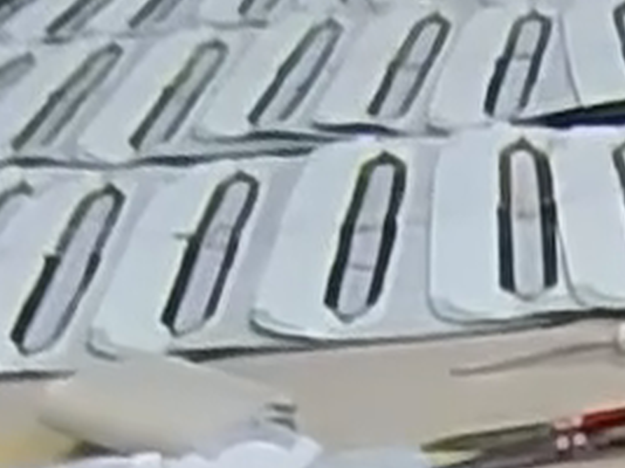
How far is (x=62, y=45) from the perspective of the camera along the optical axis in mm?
948

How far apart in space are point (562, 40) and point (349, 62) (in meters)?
0.106

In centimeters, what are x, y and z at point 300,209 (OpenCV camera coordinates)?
(-0.5, -1.0, 70.0)

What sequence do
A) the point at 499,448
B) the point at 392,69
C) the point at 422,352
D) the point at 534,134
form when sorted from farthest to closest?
the point at 392,69 → the point at 534,134 → the point at 422,352 → the point at 499,448

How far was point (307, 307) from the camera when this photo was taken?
23.88 inches

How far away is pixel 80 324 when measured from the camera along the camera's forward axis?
2.070 feet

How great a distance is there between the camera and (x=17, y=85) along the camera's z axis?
0.899 meters

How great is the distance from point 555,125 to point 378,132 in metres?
0.078

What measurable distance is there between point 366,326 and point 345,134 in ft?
0.604

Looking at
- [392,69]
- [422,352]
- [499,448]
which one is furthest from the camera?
[392,69]

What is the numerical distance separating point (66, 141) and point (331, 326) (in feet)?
0.813

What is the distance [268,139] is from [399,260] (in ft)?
0.510

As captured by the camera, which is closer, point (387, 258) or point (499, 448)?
point (499, 448)

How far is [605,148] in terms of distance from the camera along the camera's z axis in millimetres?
725

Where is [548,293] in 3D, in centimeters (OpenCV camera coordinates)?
(8.2, 2.1, 59.5)

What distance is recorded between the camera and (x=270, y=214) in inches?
27.35

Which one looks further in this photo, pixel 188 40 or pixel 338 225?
pixel 188 40

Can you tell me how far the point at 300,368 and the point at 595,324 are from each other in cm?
9.9

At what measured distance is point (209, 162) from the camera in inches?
30.26

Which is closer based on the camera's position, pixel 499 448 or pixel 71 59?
pixel 499 448

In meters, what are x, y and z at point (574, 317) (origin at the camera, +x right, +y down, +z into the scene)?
(0.088, 0.028, 0.578)

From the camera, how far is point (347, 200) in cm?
70.6

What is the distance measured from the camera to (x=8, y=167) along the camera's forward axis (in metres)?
0.779
